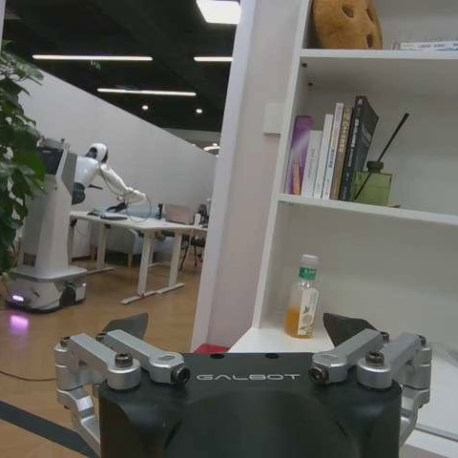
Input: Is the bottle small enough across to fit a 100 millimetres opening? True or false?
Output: True.
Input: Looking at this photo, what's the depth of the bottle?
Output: 898 millimetres.
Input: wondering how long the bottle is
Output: 201 millimetres.
